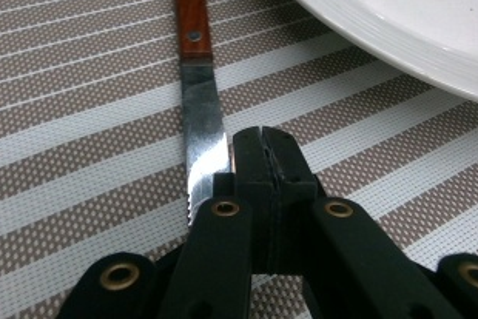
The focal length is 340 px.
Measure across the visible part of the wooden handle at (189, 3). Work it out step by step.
Real span ~ 1.3 cm
Edge pixels: (176, 5), (205, 2)
Span in pixels = sqrt((205 - 176)**2 + (5 - 2)**2) = 29 px
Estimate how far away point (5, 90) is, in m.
0.12
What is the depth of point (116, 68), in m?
0.13
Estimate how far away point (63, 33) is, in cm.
13.8
